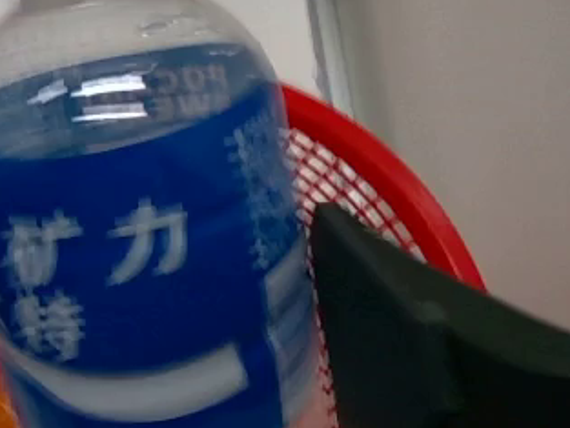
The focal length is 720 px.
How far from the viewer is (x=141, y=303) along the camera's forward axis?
116mm

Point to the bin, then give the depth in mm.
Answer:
(394, 181), 316 mm

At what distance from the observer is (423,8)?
0.533m

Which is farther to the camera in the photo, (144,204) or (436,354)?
(144,204)

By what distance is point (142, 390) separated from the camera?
0.122 metres

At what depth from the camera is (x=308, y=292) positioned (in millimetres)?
141

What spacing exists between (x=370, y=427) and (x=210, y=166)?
0.152 ft

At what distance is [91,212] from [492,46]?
39.9 centimetres

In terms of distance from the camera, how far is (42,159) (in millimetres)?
108

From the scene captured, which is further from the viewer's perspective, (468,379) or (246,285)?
(246,285)

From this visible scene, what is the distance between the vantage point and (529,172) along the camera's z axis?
440 mm

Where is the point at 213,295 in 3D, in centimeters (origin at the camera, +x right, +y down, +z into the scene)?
(-1.2, 1.3, 12.0)

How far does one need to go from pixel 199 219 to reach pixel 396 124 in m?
0.479

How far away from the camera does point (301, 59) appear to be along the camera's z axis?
22.88 inches

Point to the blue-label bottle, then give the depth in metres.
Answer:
(122,303), 0.115 metres

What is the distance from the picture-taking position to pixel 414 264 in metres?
0.112

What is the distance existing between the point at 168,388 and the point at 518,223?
0.366 metres

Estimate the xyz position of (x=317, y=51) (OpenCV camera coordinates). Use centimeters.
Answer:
(2.7, -13.9, 61.1)

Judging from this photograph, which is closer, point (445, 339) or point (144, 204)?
point (445, 339)
